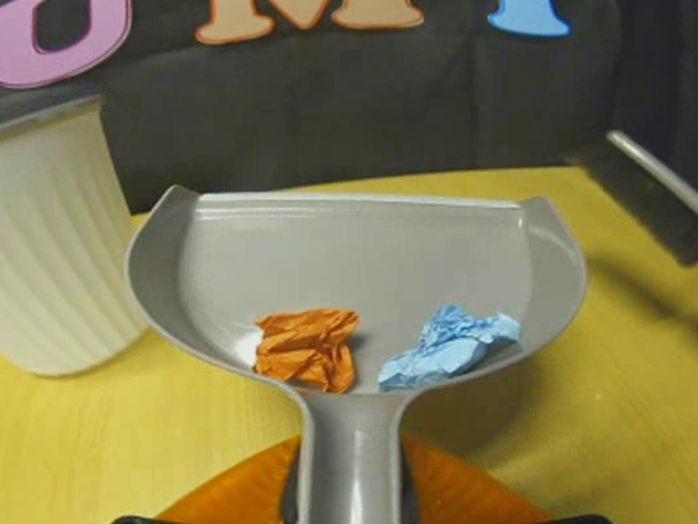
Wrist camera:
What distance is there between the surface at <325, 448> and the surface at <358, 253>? 11.6 centimeters
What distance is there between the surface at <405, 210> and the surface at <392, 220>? 1.0 centimeters
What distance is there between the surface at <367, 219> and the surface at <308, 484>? 15.1 centimeters
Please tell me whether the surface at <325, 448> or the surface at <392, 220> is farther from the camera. The surface at <392, 220>
